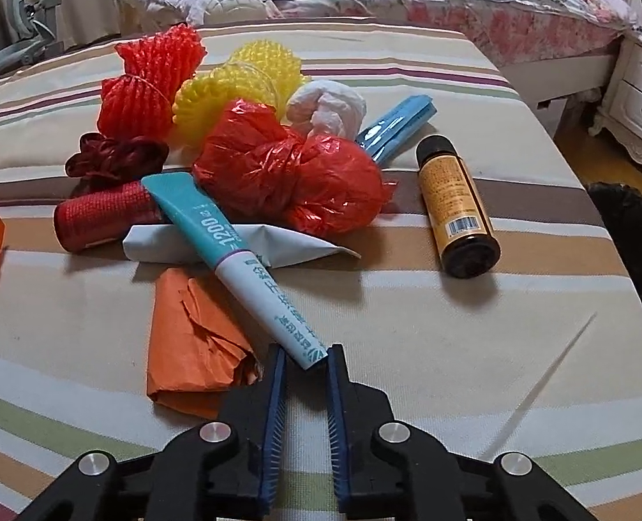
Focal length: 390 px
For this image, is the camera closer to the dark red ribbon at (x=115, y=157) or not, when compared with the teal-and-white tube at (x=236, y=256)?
No
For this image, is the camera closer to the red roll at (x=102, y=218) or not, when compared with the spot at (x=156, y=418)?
No
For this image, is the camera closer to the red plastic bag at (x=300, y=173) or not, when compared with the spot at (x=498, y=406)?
No
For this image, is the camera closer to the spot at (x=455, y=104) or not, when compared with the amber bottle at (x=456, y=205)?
No
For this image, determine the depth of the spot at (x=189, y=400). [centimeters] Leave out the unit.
11.4
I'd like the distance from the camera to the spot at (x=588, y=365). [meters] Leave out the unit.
0.122
